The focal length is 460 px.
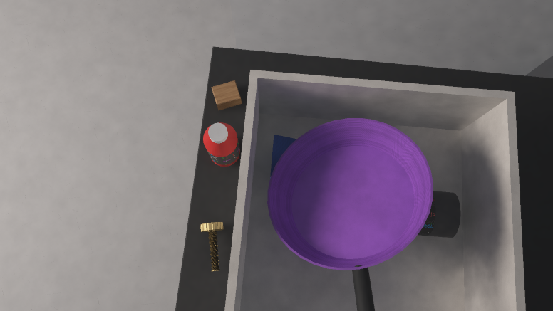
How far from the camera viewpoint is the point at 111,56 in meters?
1.52

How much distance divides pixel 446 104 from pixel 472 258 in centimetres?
26.0

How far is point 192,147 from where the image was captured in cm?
145.7

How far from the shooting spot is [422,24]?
117.3 centimetres

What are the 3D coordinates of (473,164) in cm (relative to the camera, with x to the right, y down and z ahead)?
(33.6, 1.6, 79.0)

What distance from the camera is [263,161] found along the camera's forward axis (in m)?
0.83

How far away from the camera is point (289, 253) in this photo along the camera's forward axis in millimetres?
796

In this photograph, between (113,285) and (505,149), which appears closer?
(505,149)

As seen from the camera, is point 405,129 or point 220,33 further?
point 220,33

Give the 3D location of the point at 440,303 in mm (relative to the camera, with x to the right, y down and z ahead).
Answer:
(276, 249, 782)

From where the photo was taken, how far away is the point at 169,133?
57.73 inches

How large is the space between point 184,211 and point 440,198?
86.2 centimetres

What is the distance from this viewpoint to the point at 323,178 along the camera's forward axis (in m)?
0.73

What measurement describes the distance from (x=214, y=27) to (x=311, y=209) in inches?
40.44

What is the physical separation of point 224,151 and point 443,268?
0.42 meters

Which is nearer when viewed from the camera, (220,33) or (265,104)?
(265,104)

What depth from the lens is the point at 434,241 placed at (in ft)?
2.64

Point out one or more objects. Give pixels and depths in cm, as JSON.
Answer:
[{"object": "bottle", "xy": [221, 144], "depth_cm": 73.0}, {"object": "bolt", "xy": [213, 241], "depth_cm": 77.8}, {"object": "block", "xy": [226, 95], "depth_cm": 83.1}, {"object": "pan", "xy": [350, 198], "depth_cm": 70.2}]
